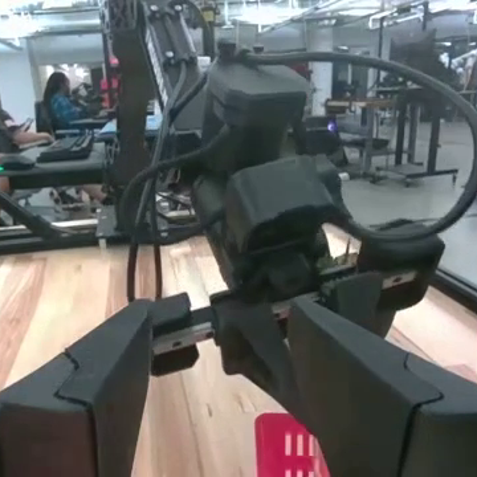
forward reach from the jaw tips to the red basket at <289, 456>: 3.9 in
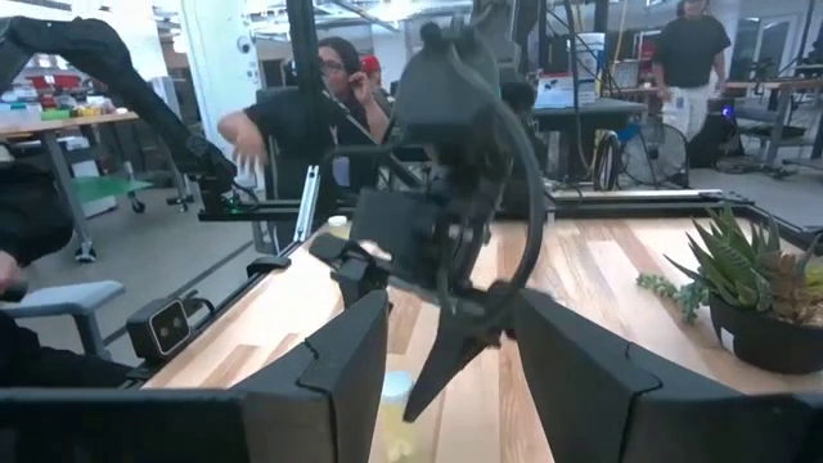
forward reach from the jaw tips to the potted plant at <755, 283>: 7.7 in
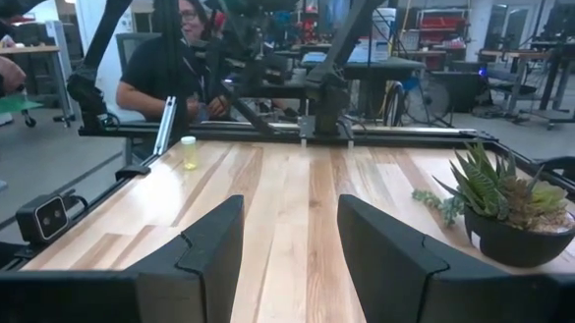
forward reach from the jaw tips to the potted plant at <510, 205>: 7.7 in
